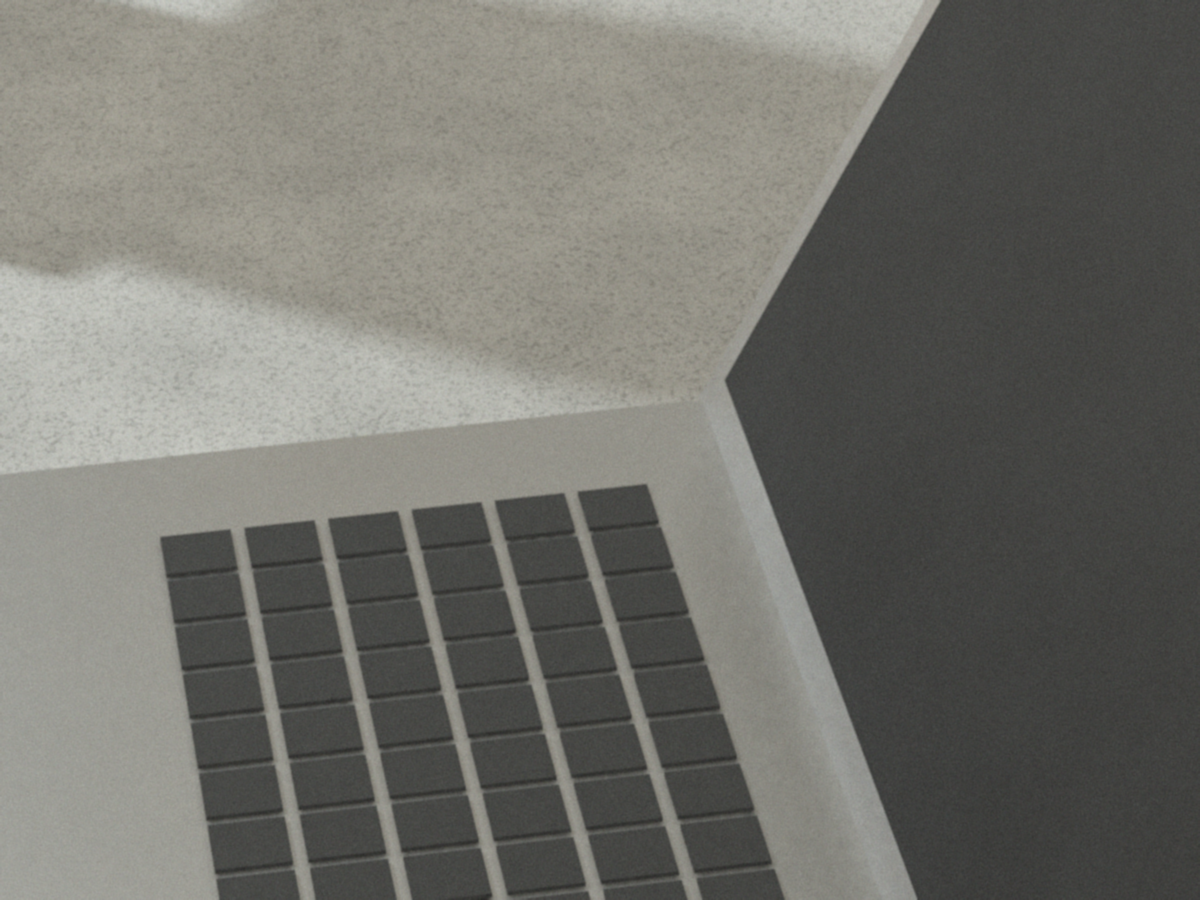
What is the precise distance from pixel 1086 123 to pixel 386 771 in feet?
0.647

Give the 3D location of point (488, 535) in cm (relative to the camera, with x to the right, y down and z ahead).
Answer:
(-2.5, 1.9, 110.2)

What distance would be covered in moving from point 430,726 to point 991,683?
0.435ft

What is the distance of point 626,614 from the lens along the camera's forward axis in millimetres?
1073

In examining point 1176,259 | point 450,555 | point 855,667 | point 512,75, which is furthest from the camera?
point 512,75

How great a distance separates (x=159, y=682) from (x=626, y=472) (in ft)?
0.427

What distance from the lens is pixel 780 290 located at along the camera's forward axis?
3.709 feet

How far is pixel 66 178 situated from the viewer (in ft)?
4.211

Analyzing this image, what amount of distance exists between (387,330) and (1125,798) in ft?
1.156

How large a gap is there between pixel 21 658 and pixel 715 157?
0.294 metres

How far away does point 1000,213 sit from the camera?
1.037 metres

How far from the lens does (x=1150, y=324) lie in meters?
0.958

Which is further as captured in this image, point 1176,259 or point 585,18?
point 585,18

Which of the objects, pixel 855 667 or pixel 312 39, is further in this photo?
pixel 312 39

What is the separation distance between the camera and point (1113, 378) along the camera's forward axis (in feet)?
3.164

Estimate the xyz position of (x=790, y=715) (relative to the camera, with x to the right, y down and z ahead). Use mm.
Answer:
(40, 56, 1039)

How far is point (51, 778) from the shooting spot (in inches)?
40.42

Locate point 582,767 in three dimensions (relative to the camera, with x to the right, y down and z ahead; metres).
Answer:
(-0.004, 0.066, 1.023)

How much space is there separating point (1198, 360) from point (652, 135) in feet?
1.246

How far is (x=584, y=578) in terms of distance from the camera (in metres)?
1.088

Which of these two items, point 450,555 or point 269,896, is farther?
point 450,555

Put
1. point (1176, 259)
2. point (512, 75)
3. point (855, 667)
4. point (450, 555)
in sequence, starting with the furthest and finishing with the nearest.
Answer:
point (512, 75) > point (450, 555) > point (855, 667) > point (1176, 259)

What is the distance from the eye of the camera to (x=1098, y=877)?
904mm
